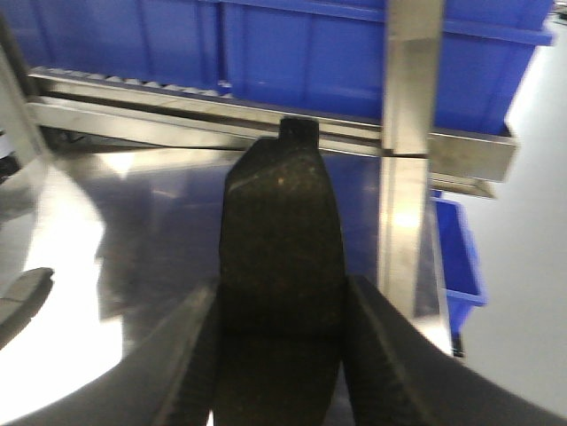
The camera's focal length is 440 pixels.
What's the camera depth reading for the point at x=344, y=151? No need to be exact. Reply in plain English. Looking through the camera, the point at x=344, y=151 is about 26 in away.
Any idea how far the point at x=221, y=169 is from the point at x=124, y=34? No need to be exact. Reply in plain English. The 3D distance between the point at x=221, y=169 and the point at x=124, y=34 comes to 13 in.
Depth of the point at x=221, y=169 from the viewer? No need to be exact. Reply in plain English. Along the camera's viewing axis, the point at x=221, y=169 is 25 in out.
Is it the point at x=335, y=24 or the point at x=124, y=34 that's farther from the camera? Reply in plain English. Of the point at x=335, y=24 and the point at x=124, y=34, the one farther from the camera is the point at x=124, y=34.
Tell me the distance from the viewpoint to the point at x=116, y=164. No need to be exact. Reply in plain English. The camera is separated from the point at x=116, y=164 by 26 in.
At what distance from the camera does the point at x=213, y=224 appear? No need to be exact. Reply in plain English. Looking through the camera, the point at x=213, y=224 is about 21 in away.
Estimate the distance from the camera to the point at x=197, y=320. No need to be exact. Reply in plain English. Relative to the camera, the point at x=197, y=320 sits at a depth of 4 in.
